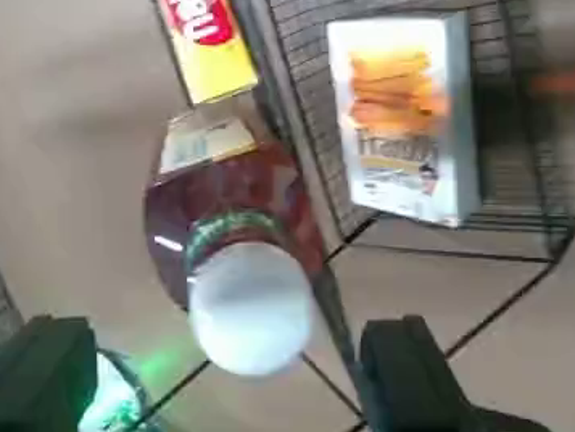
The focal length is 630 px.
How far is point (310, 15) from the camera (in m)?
0.544
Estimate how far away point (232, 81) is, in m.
0.336
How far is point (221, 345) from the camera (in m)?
0.199
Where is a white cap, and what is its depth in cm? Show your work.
Pixel: (252, 308)
Opposite edges: (222, 251), (281, 369)
Size in the image = sqrt((281 - 222)**2 + (369 - 251)**2) = 132 px
Physical size ~ 4.3 cm
Distance from the camera = focal length * physical size / size in the image = 630 * 4.3 / 132 = 20.5 cm
